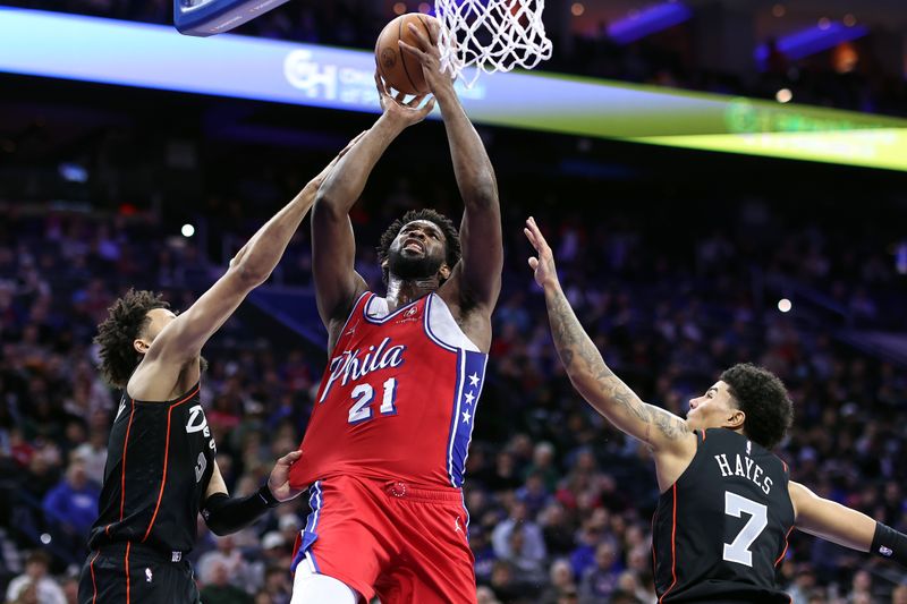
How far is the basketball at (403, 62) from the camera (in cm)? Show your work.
Opposite edges: (405, 13), (405, 95)
Physical size ≈ 30.1 cm
Size in pixels = 95 − 13 = 82 px
Focal length ≈ 2370 px
Distance = focal length × physical size / size in pixels = 2370 × 30.1 / 82 = 870.0 cm
